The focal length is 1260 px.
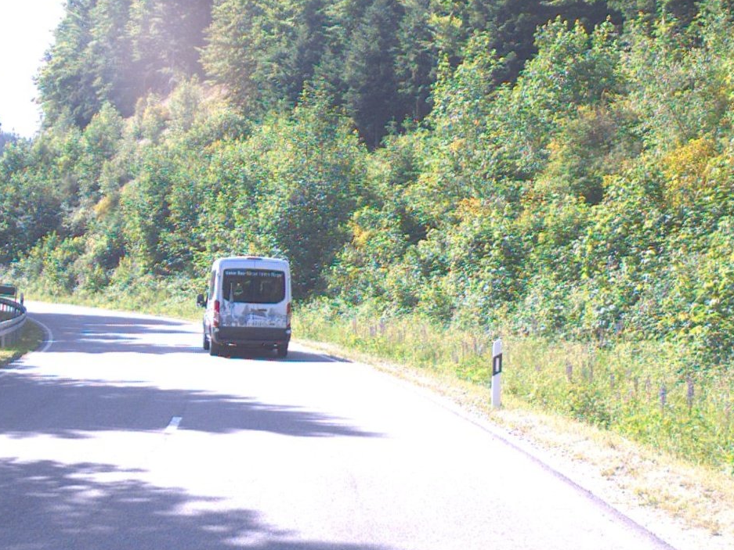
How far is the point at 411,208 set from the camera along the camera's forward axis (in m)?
52.1

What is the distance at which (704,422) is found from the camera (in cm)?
1515

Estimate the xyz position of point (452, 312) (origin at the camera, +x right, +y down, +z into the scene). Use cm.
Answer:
(264, 111, 3882)

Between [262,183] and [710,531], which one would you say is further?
[262,183]

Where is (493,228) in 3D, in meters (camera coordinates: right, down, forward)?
(3.99, -1.42, 40.05)

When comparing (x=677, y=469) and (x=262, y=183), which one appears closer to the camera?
(x=677, y=469)

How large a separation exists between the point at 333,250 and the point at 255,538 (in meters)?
51.6

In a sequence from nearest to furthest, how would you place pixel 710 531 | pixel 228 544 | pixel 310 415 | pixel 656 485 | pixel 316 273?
pixel 228 544
pixel 710 531
pixel 656 485
pixel 310 415
pixel 316 273

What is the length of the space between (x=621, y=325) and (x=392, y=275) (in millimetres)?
26486

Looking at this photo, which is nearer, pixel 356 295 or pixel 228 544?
pixel 228 544

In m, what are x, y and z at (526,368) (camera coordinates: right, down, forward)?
(3.09, 1.74, 24.47)

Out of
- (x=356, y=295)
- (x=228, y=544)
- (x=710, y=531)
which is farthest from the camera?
(x=356, y=295)

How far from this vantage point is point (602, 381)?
773 inches

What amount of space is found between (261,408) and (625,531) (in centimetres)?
1003

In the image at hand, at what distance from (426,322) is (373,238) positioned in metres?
20.6

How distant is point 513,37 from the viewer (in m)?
72.3

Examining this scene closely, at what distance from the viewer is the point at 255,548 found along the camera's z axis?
7.99m

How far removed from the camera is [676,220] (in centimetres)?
3073

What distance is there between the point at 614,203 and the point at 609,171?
5.12 metres

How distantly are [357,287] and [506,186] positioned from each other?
12.9 meters

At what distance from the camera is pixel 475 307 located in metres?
36.1

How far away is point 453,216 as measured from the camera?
49.5 meters

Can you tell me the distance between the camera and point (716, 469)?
1290cm
